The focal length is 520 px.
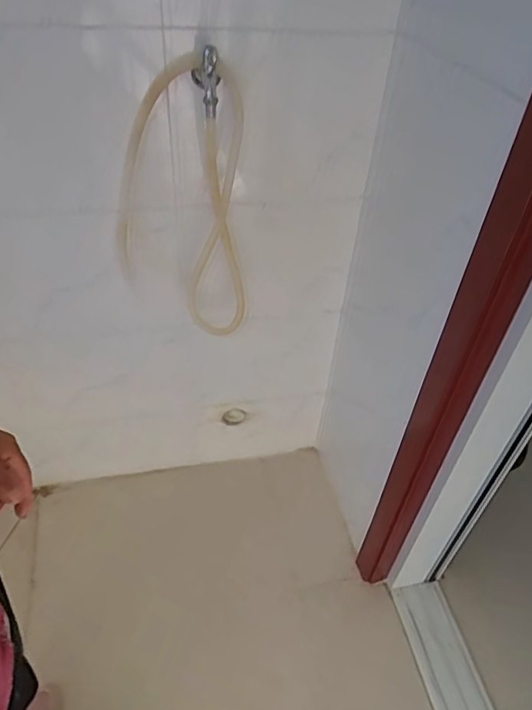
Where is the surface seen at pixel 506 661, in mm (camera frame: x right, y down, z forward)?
(662, 841, 1412)

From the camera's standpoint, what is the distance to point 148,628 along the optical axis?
1.287m

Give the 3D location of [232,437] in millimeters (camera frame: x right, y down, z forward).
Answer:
(-101, 247, 1540)

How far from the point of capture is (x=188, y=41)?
815mm

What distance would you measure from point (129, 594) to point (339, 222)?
1.069m

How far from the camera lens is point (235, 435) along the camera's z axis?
1.535 meters

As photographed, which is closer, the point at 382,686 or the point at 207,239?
the point at 207,239

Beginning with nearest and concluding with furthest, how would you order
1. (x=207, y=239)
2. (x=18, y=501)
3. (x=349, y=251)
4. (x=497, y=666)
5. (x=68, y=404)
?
1. (x=18, y=501)
2. (x=207, y=239)
3. (x=349, y=251)
4. (x=68, y=404)
5. (x=497, y=666)

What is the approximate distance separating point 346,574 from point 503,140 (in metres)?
1.075

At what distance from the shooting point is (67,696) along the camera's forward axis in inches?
44.76

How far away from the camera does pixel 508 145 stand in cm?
80.3

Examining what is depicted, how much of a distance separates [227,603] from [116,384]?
2.099ft

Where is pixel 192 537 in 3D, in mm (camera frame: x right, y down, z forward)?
(-208, 520, 1463)

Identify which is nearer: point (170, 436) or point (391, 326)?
point (391, 326)

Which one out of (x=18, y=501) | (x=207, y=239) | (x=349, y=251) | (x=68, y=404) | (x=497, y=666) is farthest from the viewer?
(x=497, y=666)

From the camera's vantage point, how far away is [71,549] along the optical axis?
4.559 feet

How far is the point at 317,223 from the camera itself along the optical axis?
3.494 ft

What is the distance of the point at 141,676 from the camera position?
1200mm

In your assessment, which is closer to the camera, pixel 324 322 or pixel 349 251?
pixel 349 251

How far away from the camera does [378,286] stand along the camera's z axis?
3.818 ft

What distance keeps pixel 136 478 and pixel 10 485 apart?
108.0 centimetres

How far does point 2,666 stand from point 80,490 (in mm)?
1198

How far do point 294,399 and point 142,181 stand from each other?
72.9cm
